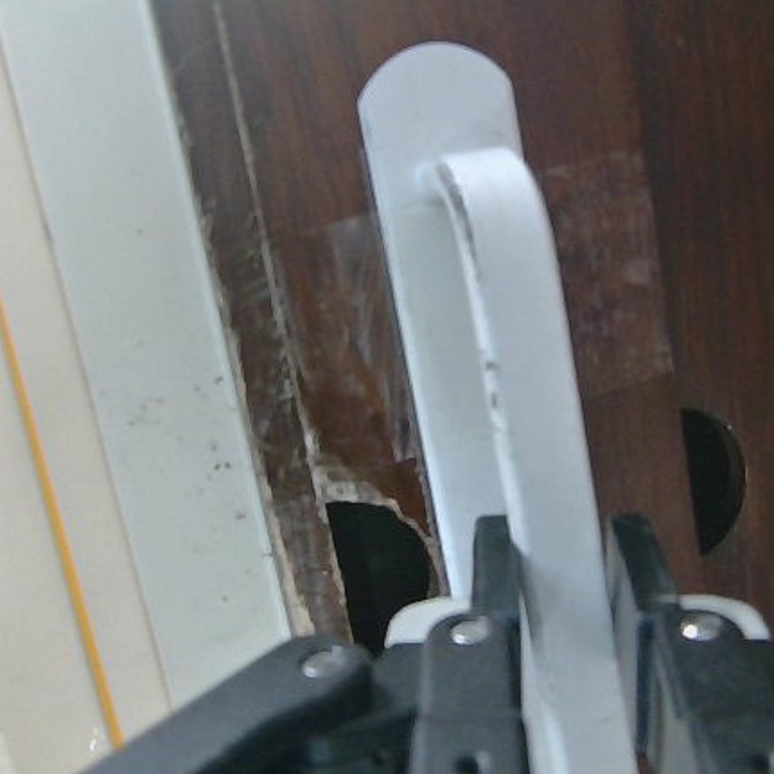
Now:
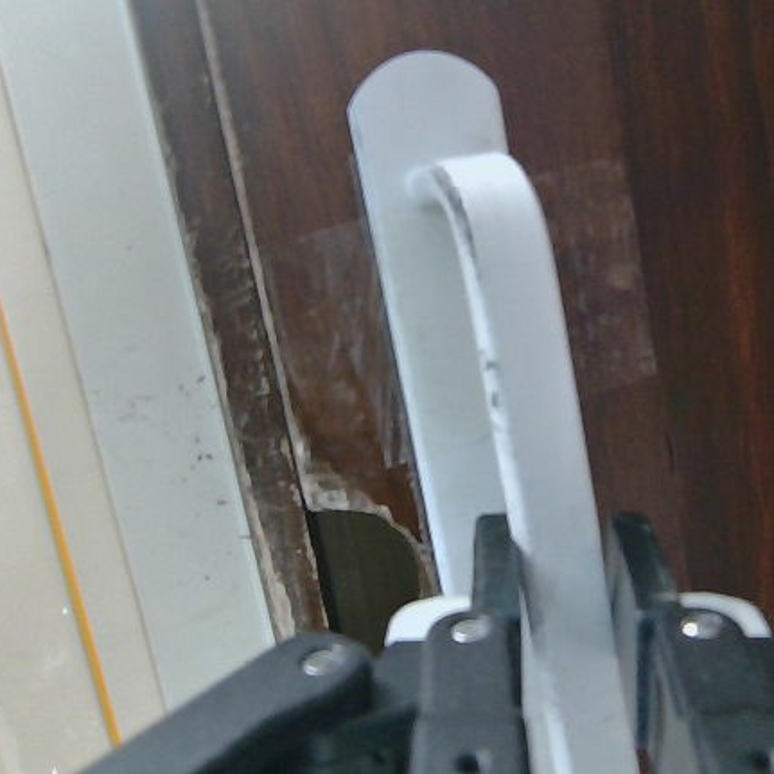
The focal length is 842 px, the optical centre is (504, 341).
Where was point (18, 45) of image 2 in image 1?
[16, 3]
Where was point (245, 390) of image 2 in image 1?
[266, 393]
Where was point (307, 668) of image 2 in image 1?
on the gripper
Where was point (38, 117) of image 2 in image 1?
[38, 85]
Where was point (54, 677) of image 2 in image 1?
[59, 704]
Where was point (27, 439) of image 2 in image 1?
[28, 443]
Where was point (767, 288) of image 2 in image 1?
out of view
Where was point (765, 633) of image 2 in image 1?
on the gripper
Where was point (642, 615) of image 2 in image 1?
on the gripper
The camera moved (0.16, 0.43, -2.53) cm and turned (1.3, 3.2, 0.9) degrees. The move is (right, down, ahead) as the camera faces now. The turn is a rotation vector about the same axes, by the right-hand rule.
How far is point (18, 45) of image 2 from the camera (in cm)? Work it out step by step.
In image 1: (16, 3)
Lens distortion: small
Corrected for the turn = (16, 3) rotated by (-1.3, -3.2, -0.9) degrees = (-50, 22)
Disparity in x = -50 − 18 = -68 px
Pixels from centre = -50 − 504 = -554 px
Depth = (focal length × move right − pixels from centre × move ahead) ÷ disparity = (842 × 0.16 − (-554) × (-2.53)) ÷ (-68) = (134.72 − 1401.62) ÷ (-68) = -1266.9 ÷ (-68) = 18.6 cm
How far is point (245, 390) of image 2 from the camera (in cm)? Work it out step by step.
In image 1: (266, 393)
Lens distortion: small
Corrected for the turn = (266, 393) rotated by (-1.3, -3.2, -0.9) degrees = (215, 417)
Disparity in x = 215 − 245 = -30 px
Pixels from centre = 215 − 504 = -289 px
Depth = (focal length × move right − pixels from centre × move ahead) ÷ disparity = (842 × 0.16 − (-289) × (-2.53)) ÷ (-30) = (134.72 − 731.17) ÷ (-30) = -596.45 ÷ (-30) = 19.9 cm
